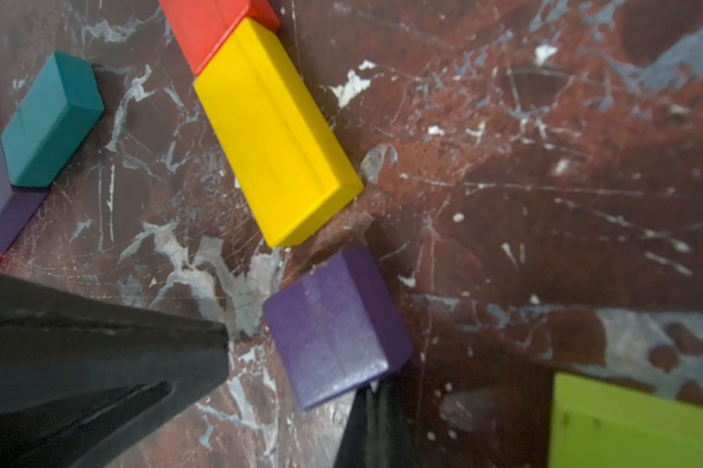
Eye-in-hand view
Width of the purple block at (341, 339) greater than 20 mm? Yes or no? Yes.
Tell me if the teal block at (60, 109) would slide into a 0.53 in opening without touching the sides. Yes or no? No.
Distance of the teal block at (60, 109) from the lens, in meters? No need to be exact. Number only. 0.15
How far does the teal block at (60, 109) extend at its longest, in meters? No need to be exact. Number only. 0.07
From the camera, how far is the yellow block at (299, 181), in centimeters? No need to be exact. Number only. 9
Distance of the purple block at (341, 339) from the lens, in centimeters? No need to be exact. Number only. 9
